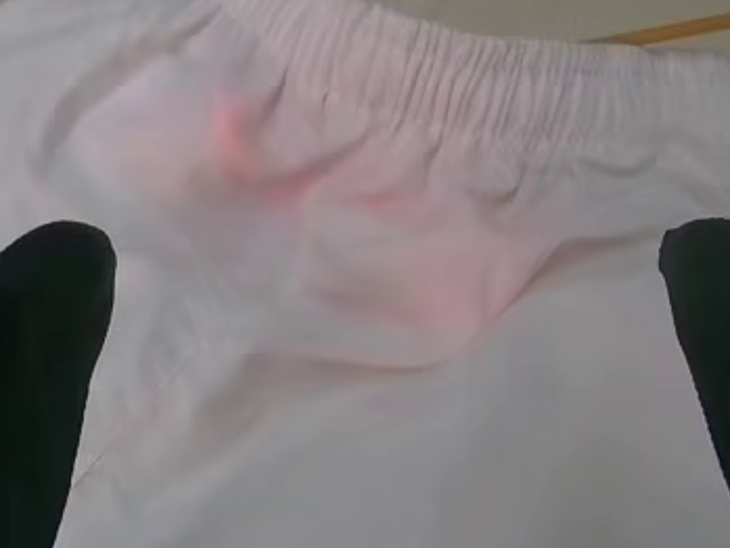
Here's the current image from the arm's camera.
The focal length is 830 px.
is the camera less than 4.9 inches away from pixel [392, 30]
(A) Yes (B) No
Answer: B
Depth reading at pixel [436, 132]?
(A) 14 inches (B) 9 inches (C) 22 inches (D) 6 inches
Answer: B
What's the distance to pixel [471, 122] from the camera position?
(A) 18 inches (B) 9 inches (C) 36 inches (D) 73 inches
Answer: B
